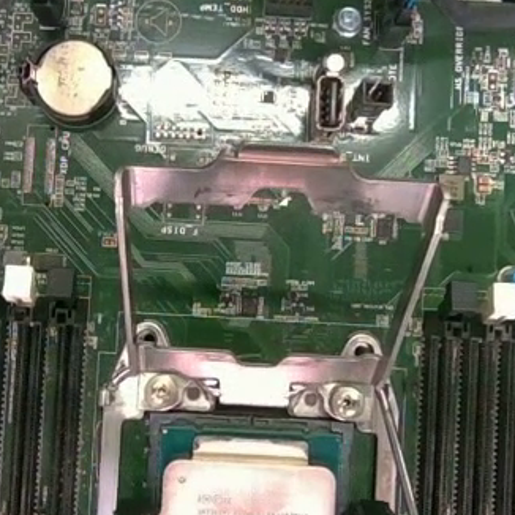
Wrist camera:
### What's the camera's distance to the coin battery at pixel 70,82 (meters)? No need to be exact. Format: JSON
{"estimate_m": 0.16}

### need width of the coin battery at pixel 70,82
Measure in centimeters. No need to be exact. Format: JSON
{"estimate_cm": 2}

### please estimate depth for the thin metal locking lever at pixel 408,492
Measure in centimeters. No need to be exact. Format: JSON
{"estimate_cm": 16}

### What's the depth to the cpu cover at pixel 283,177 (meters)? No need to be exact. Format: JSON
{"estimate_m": 0.16}

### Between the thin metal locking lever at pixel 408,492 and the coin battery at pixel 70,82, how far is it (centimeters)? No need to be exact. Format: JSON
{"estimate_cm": 14}

